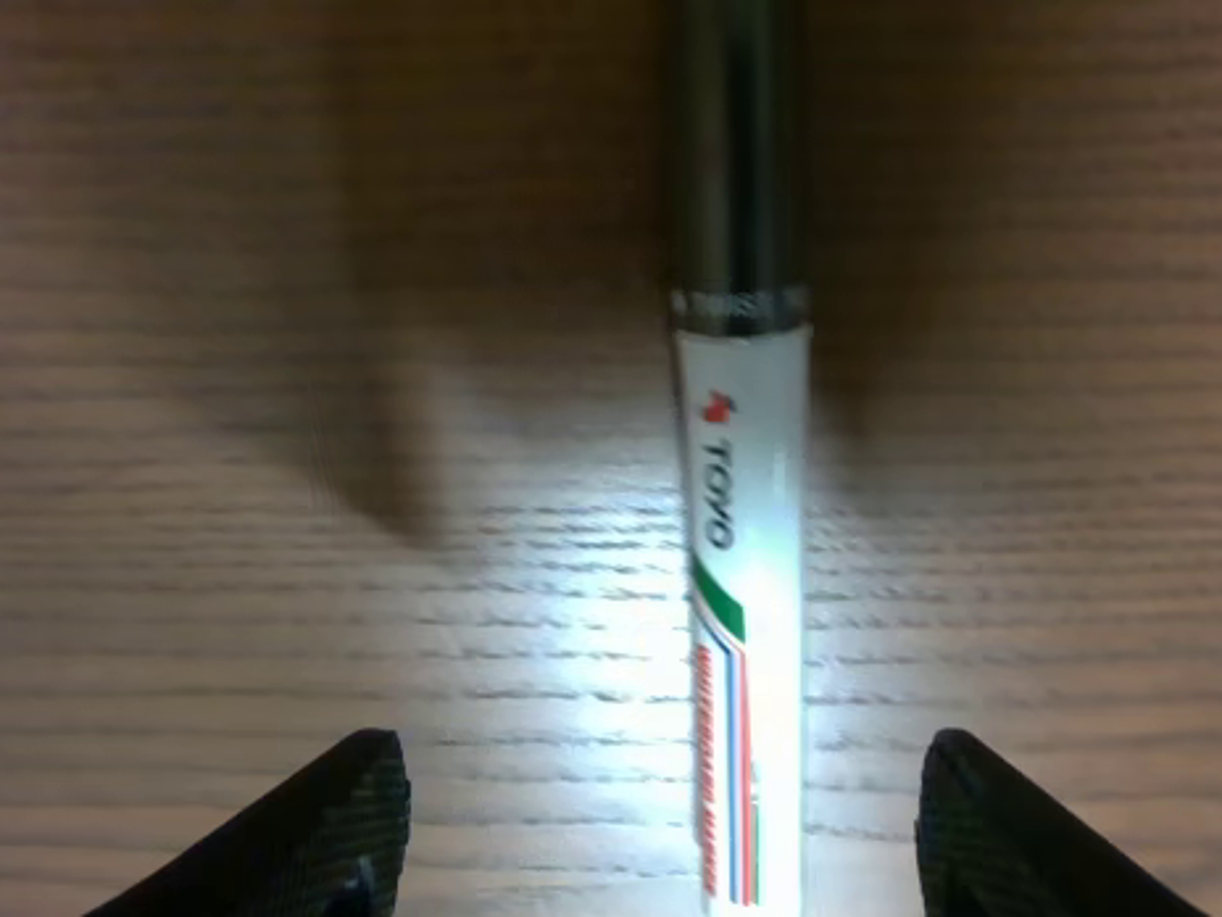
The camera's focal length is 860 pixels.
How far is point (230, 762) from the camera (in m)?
0.131
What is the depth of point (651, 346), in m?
0.107
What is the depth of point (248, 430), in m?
0.110
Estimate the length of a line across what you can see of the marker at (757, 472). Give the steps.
Real size ≈ 1.4 cm
Edge pixels: (686, 472), (801, 472)
Apparent size = 801 - 686 = 115 px
